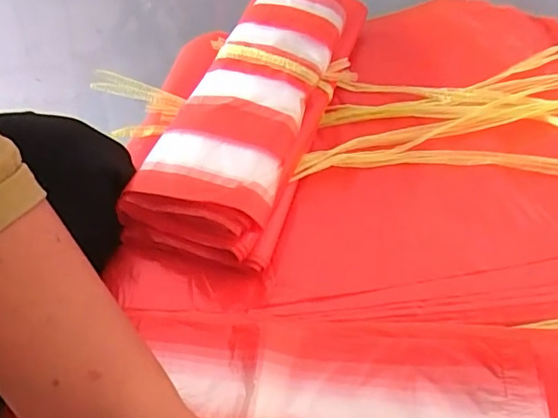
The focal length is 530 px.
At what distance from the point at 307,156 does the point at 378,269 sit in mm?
113

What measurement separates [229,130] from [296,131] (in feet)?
0.172

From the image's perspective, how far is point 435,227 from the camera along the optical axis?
1.337 feet

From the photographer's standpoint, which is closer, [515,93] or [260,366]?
[260,366]

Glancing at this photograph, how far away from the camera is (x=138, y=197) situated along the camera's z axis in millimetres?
362

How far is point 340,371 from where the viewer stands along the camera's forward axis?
0.313m

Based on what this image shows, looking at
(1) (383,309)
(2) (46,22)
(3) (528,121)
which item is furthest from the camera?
(2) (46,22)

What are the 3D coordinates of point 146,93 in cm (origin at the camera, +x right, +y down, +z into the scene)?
(-12.9, -11.3, 50.1)

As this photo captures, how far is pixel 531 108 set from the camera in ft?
1.560

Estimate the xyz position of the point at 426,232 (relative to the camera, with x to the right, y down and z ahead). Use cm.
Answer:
(10.9, 1.7, 40.3)

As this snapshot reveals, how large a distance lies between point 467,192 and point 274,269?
6.77 inches

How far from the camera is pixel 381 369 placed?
0.313 m

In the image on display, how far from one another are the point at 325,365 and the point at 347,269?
84 millimetres

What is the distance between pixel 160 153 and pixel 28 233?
132 millimetres

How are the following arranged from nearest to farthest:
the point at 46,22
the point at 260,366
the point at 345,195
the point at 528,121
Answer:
the point at 260,366 → the point at 345,195 → the point at 528,121 → the point at 46,22

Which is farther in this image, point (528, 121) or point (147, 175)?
point (528, 121)

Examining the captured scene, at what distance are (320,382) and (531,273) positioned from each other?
180 millimetres

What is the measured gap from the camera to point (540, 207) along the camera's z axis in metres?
0.422

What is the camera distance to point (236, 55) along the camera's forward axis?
459mm

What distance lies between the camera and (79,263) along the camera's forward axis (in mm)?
280

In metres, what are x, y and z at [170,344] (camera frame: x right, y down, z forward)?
(-0.066, 0.083, 0.319)

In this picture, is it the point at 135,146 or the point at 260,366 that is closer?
the point at 260,366

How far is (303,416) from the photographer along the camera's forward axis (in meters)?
0.298
